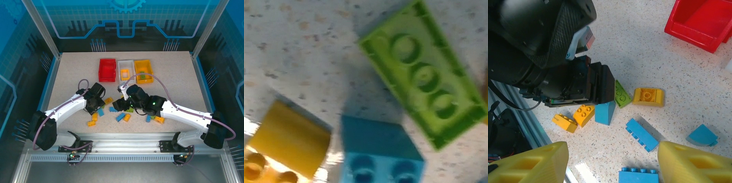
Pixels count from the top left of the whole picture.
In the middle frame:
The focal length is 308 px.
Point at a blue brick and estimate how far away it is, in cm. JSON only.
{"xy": [375, 167], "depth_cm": 11.3}
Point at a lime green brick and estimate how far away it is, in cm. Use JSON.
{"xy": [424, 72], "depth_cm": 13.6}
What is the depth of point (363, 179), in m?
0.113
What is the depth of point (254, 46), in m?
0.130
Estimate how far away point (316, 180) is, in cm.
15.4
